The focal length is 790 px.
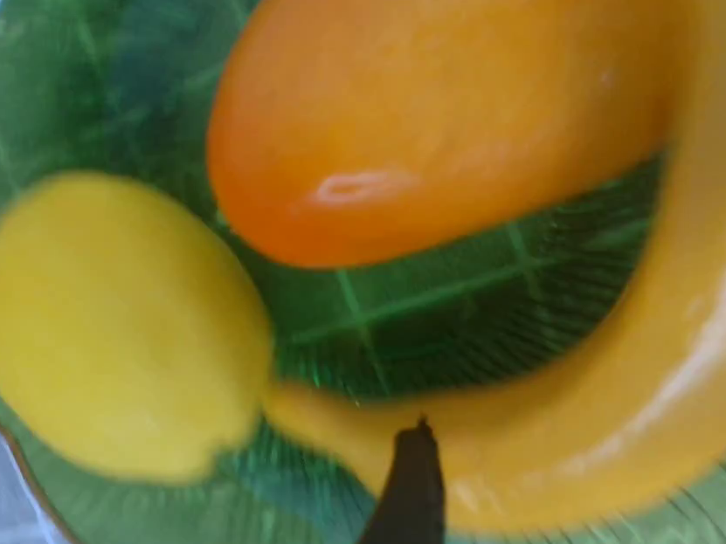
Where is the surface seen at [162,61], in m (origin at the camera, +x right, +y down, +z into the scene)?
(-0.054, -0.056, 0.214)

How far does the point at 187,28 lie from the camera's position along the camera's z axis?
0.210m

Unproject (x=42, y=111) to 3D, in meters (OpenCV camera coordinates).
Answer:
(-0.088, -0.044, 0.219)

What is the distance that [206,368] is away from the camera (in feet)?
0.578

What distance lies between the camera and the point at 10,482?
0.960 ft

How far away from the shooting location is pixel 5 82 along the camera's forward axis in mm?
215

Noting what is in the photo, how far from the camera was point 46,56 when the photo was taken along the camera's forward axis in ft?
0.705

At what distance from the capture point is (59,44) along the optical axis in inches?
8.45

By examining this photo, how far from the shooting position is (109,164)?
0.225m

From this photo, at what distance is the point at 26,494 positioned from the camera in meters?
0.291

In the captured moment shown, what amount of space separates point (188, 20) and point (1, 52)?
0.168ft

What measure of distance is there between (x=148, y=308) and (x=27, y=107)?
81 millimetres

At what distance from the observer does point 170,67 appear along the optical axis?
0.213 m

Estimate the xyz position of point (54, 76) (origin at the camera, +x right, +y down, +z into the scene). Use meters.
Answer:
(-0.084, -0.053, 0.217)

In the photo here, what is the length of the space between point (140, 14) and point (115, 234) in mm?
71

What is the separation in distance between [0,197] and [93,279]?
64 mm
